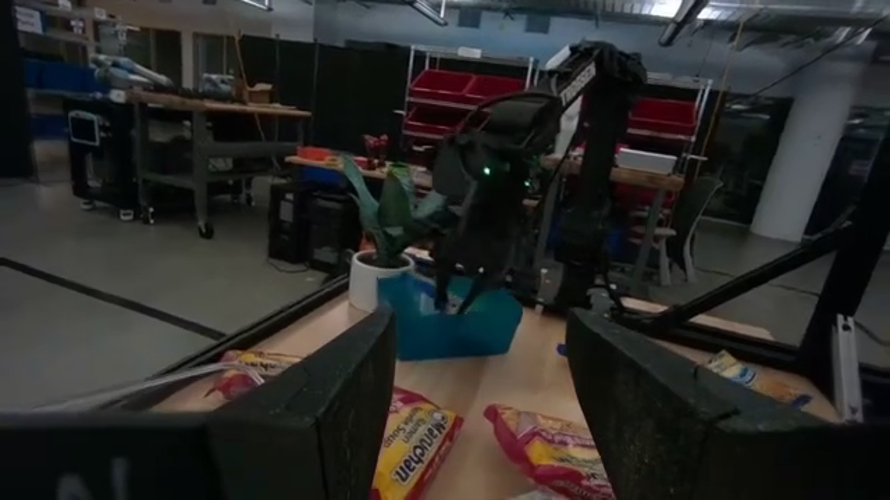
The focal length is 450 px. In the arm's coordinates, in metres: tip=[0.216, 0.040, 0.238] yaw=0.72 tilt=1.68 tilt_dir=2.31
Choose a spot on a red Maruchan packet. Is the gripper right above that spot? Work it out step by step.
Red Maruchan packet: pixel (545, 443)
Going straight down, the gripper lands: below the picture
Error right in the picture ~ 0.107 m
Error up in the picture ~ 0.234 m
Picture right, in the arm's axes = (cos(yaw), sin(yaw)) = (cos(0.72), sin(0.72)) = (0.752, 0.659)
Picture up, in the arm's axes = (-sin(yaw), cos(yaw)) = (-0.659, 0.752)
Move = error right * picture right + error up * picture up = 0.107 * (0.752, 0.659) + 0.234 * (-0.659, 0.752) = (-0.074, 0.246) m
Target = tip + move = (0.216, 0.040) + (-0.074, 0.246) = (0.142, 0.286) m
Distance to move = sqrt((-0.074)**2 + 0.246**2) = 0.257 m
Lined up (within 0.02 m)? 0.257 >= 0.02, so no
